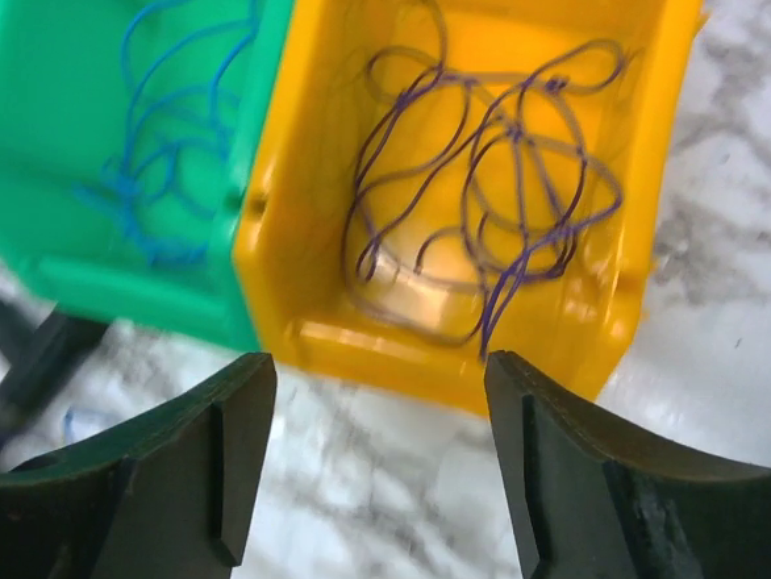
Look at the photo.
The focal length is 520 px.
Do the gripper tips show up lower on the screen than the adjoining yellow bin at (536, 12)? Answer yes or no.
Yes.

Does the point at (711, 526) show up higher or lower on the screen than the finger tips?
Lower.

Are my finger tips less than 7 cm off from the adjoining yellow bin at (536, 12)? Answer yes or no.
No.

